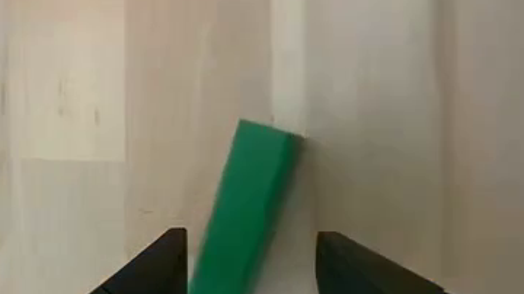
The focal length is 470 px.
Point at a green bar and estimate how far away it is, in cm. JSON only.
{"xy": [236, 259], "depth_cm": 12.0}
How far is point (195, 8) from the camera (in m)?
0.145
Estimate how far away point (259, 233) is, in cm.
11.8
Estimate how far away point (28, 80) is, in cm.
16.7
